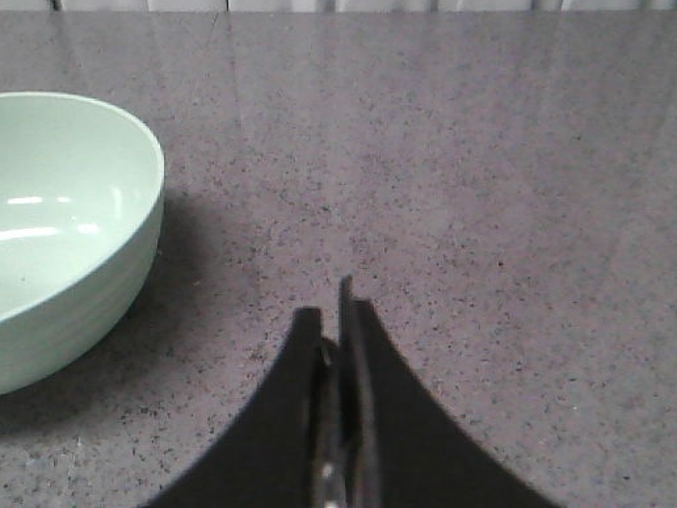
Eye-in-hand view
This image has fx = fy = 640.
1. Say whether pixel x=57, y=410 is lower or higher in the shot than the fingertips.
lower
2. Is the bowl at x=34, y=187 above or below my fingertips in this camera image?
above
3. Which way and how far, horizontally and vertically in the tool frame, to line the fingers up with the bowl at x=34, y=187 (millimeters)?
left by 192 mm / down by 82 mm
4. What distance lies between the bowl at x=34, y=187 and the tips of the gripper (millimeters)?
360 mm
